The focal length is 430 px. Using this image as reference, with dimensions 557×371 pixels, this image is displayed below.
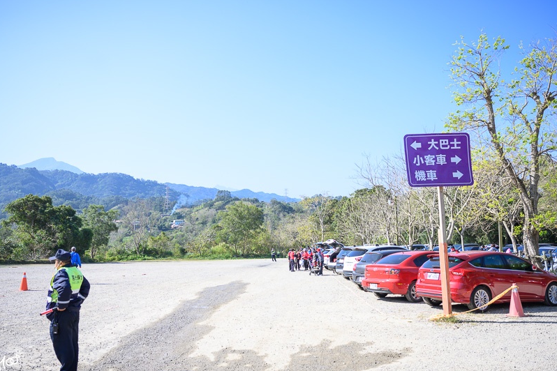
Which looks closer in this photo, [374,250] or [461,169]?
[461,169]

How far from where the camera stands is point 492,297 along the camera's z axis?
34.3 ft

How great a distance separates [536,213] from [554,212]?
0.91m

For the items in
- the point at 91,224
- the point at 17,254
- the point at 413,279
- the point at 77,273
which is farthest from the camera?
the point at 91,224

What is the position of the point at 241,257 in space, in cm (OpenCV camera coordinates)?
(-589, 1141, 6787)

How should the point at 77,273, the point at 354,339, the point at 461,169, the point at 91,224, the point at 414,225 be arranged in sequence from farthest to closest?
the point at 91,224, the point at 414,225, the point at 461,169, the point at 354,339, the point at 77,273

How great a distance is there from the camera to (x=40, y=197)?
159ft

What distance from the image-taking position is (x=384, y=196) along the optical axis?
34.1m

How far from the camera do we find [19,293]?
15.8 m

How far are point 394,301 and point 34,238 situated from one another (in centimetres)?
4422

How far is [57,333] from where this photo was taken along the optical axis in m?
5.78

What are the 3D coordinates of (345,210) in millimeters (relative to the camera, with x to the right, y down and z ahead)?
(8523, 3137, 54316)

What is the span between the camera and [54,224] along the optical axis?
156 ft

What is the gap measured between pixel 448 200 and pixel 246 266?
75.0 feet

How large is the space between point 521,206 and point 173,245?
54.3 m

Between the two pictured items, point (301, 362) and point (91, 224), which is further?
point (91, 224)

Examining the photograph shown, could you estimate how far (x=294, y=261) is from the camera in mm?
32531

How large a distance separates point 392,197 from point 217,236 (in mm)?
44756

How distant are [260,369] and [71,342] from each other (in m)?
2.61

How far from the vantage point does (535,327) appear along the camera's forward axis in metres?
8.52

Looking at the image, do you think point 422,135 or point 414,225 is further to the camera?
point 414,225

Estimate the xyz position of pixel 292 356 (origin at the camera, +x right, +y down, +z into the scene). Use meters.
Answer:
(0.23, 2.70, 6.82)

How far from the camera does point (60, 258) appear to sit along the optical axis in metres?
6.09
